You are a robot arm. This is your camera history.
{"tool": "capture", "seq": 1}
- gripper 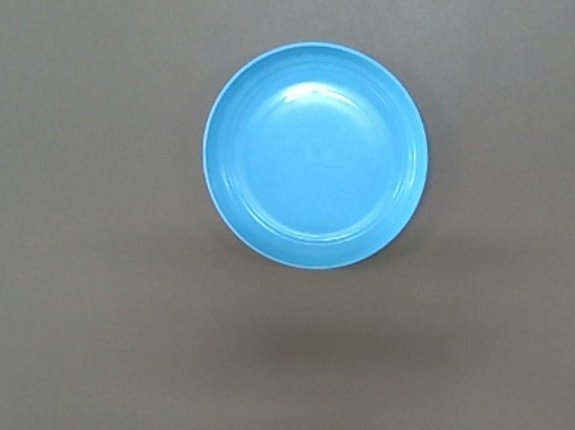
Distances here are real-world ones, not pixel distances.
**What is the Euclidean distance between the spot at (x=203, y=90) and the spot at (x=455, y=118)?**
22.6 cm

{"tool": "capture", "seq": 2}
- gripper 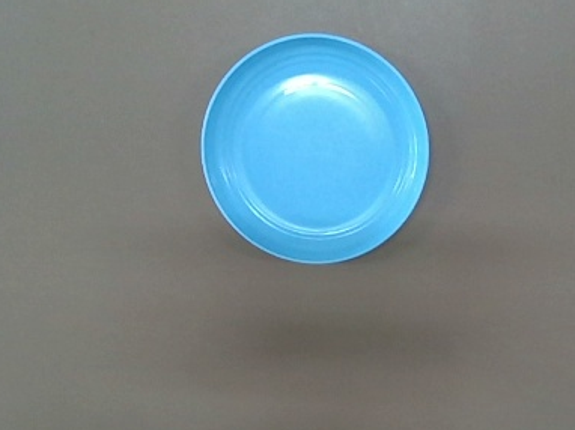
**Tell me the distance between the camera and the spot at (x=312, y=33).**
49.0 cm

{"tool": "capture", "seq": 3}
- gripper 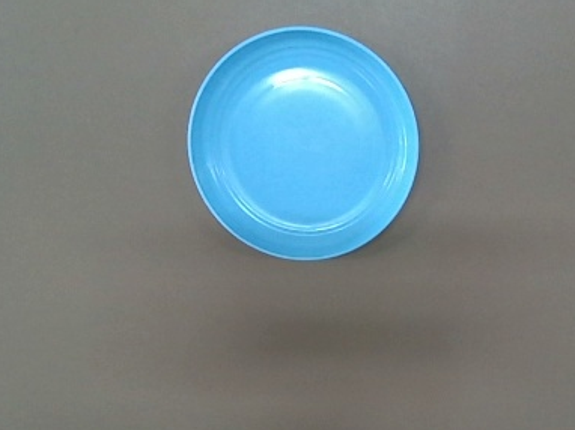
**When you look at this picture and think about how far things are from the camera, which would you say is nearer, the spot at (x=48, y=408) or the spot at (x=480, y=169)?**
the spot at (x=480, y=169)

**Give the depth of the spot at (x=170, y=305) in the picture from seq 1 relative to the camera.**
58.4 cm

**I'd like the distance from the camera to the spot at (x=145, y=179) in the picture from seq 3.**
55.3 cm

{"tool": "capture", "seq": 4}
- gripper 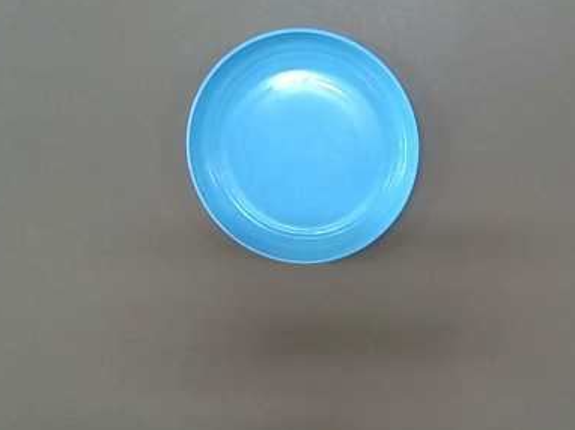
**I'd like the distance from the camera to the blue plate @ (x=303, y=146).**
51.9 cm

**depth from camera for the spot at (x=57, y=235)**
57.0 cm

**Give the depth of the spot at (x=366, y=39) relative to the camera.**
50.1 cm

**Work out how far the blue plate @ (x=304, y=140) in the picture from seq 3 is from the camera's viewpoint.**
52.2 cm

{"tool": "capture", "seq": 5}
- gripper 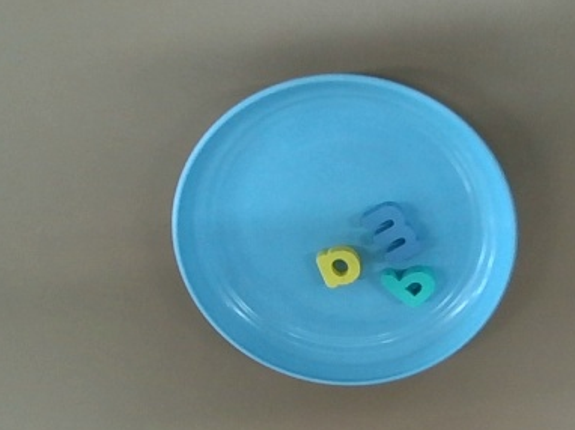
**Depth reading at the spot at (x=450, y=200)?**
33.2 cm

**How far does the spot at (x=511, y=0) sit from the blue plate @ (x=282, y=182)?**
15.5 cm

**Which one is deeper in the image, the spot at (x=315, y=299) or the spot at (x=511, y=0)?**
the spot at (x=315, y=299)

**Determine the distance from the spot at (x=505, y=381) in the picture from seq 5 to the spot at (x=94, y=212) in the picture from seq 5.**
29.1 cm

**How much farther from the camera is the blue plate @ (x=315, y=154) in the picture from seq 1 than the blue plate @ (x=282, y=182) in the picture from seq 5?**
19.1 cm

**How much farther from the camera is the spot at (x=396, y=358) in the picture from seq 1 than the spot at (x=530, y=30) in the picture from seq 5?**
26.6 cm

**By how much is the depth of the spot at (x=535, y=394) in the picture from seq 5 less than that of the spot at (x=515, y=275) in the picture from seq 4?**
14.1 cm

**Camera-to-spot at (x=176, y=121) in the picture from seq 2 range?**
54.6 cm

